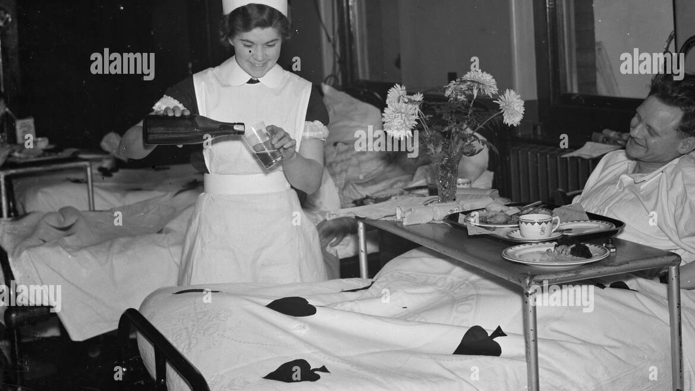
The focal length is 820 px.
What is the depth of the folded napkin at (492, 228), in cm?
228.9
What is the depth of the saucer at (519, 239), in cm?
218.4
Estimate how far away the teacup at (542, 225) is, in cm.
214.8
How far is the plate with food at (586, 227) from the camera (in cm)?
225.6
